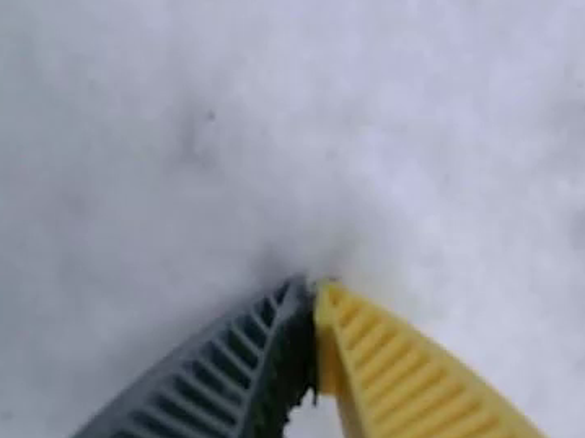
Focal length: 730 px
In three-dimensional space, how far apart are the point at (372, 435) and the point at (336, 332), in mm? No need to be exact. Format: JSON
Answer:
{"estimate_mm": 20}
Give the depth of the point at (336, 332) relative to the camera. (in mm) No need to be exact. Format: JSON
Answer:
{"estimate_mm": 109}
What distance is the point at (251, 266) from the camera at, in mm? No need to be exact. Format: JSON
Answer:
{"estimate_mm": 125}
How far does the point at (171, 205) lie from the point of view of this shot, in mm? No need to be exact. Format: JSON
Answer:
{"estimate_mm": 123}
